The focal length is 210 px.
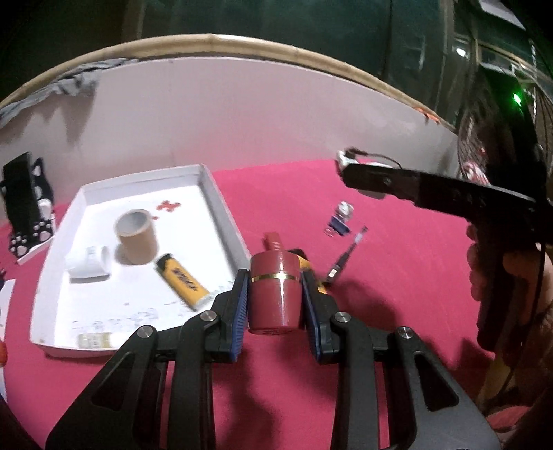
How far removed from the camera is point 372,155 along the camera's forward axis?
66.7cm

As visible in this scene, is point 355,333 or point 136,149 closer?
point 355,333

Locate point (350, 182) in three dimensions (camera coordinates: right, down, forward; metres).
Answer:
(0.056, -0.031, 0.145)

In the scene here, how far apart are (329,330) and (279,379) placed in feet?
0.40

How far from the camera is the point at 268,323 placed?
8.9 centimetres

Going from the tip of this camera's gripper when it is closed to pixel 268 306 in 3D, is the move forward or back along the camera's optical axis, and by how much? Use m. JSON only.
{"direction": "back", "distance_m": 0.038}

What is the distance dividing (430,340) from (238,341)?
24.2cm

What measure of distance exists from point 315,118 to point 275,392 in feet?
1.79

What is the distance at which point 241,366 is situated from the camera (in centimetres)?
15.4

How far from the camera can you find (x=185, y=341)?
6.2cm

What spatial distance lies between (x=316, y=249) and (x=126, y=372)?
262 mm

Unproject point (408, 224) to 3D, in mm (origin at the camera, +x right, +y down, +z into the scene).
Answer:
(269, -4, 361)

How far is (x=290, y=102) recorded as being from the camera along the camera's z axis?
426mm

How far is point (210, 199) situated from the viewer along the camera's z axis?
0.33 metres

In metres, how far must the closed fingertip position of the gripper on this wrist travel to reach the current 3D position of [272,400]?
0.11

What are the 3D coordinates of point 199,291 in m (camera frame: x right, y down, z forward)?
(-0.071, 0.063, 0.193)

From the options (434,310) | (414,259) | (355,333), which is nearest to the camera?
(355,333)

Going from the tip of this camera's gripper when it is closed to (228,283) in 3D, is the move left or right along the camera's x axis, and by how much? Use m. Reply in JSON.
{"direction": "left", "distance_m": 0.049}

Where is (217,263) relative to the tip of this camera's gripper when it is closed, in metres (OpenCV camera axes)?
(-0.066, 0.009, 0.113)

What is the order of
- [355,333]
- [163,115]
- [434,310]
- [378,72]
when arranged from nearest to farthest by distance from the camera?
[355,333] → [434,310] → [163,115] → [378,72]

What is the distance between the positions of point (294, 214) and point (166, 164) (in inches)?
10.63

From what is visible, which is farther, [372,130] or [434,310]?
[372,130]

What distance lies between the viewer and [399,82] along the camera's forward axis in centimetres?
66.2

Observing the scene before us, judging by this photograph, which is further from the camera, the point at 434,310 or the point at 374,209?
the point at 374,209

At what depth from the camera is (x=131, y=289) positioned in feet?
0.62

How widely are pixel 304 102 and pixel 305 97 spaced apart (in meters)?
0.01

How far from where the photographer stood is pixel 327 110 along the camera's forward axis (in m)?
0.48
